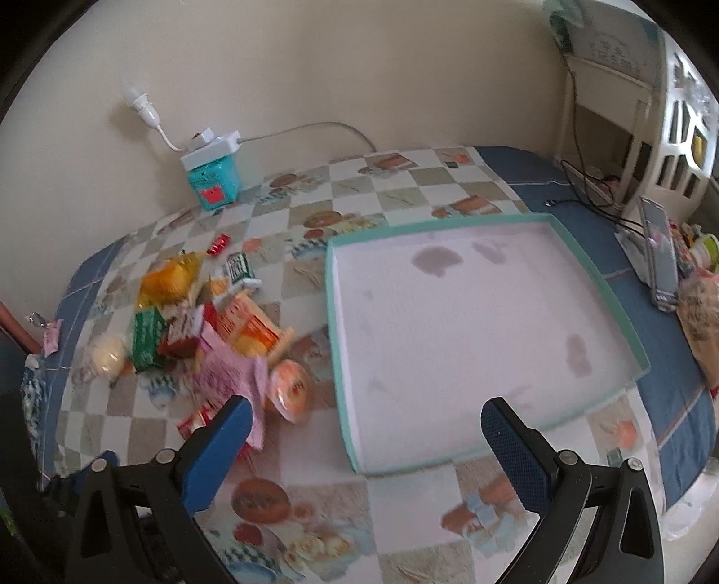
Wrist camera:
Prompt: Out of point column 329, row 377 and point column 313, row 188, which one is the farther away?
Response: point column 313, row 188

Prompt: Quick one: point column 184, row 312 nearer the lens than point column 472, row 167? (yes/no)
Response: yes

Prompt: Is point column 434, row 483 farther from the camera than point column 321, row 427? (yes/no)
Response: no

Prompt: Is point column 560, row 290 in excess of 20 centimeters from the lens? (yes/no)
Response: yes

